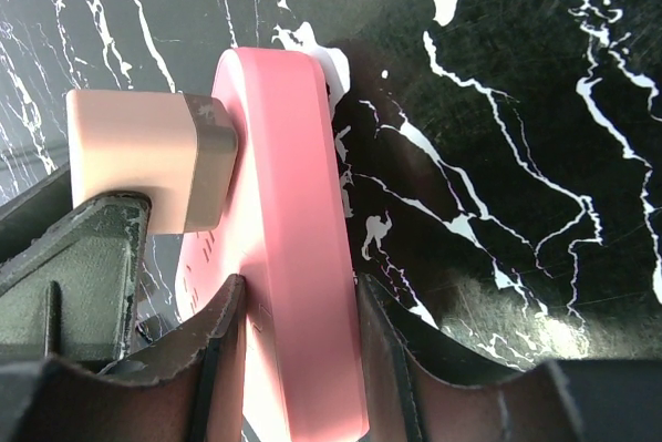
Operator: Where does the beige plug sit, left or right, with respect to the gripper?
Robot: left
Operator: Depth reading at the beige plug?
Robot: 4.6 inches
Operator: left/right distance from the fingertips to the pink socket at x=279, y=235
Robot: 0.3 inches to the left
